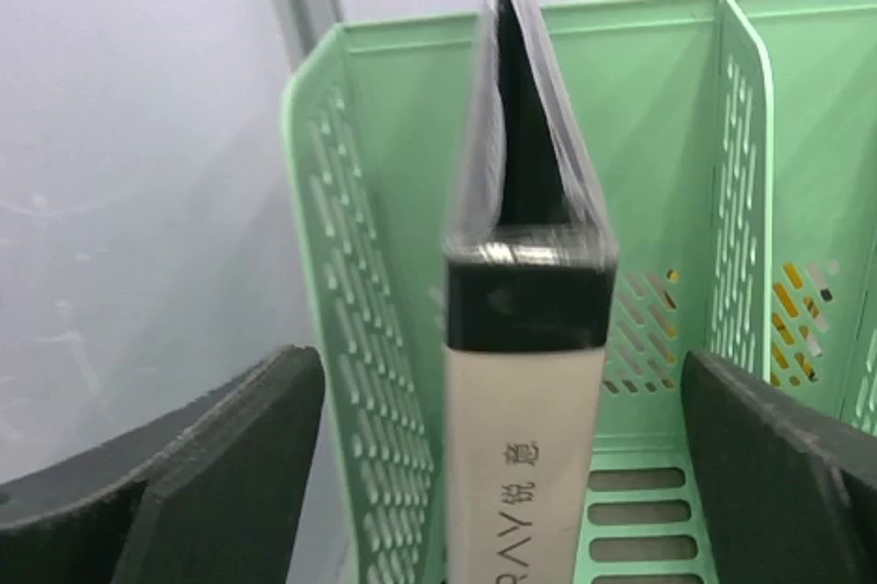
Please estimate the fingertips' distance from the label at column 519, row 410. 2.1 inches
